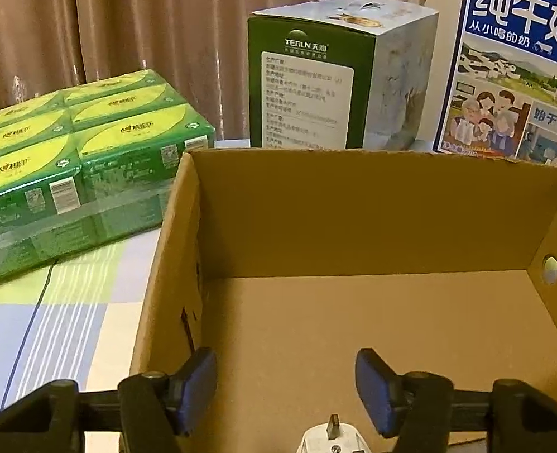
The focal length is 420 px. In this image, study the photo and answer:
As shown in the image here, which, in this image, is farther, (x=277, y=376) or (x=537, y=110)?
(x=537, y=110)

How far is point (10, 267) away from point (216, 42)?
1064 millimetres

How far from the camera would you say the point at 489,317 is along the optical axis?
334mm

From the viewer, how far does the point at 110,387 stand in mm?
278

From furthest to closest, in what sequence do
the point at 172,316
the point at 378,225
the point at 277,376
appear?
1. the point at 378,225
2. the point at 277,376
3. the point at 172,316

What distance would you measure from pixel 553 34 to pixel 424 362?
16.41 inches

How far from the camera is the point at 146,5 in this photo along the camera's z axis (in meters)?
1.109

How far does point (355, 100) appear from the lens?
34.8cm

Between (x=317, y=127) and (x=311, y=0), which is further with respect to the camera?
(x=311, y=0)

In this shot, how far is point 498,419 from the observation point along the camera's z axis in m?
0.072

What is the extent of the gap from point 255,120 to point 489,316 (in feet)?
0.973

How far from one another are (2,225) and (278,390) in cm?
27.7

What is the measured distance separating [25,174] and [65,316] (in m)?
0.133

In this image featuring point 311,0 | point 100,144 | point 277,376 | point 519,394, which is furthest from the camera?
point 311,0

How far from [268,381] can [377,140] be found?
10.06 inches

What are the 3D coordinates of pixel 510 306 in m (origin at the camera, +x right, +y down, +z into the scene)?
(0.218, 0.073, 0.343)

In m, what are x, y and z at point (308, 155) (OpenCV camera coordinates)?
(0.021, -0.050, 0.290)

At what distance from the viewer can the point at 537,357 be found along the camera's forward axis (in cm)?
29.9

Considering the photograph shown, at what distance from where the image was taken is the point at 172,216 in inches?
9.11

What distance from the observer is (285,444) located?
9.85 inches

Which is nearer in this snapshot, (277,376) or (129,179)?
(277,376)

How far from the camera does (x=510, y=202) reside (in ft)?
1.056

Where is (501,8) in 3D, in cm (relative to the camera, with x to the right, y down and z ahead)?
(27.0, -27.3, 40.8)
